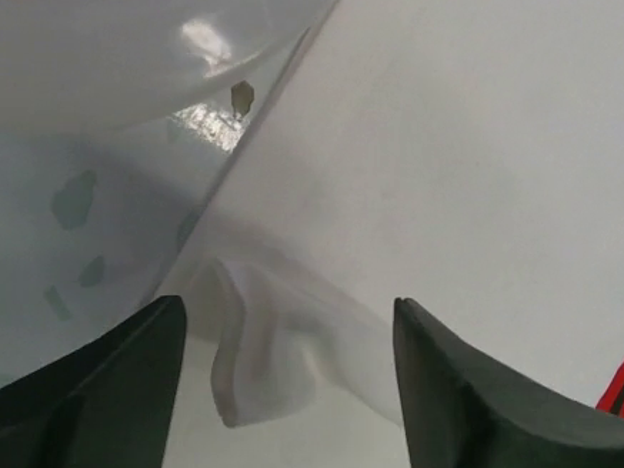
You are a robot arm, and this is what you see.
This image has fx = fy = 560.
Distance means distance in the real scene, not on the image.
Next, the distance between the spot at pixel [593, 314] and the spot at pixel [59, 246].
0.224 m

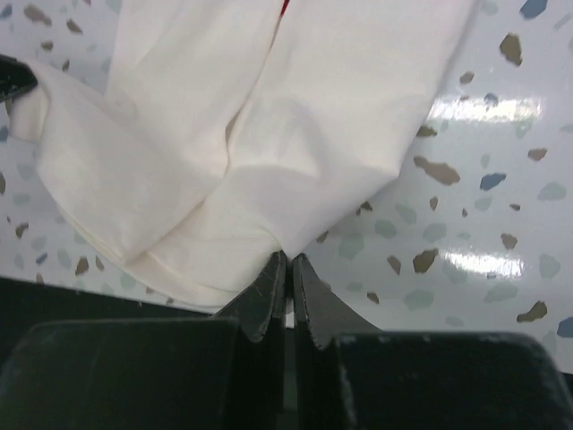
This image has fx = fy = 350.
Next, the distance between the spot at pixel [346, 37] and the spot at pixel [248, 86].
0.073 m

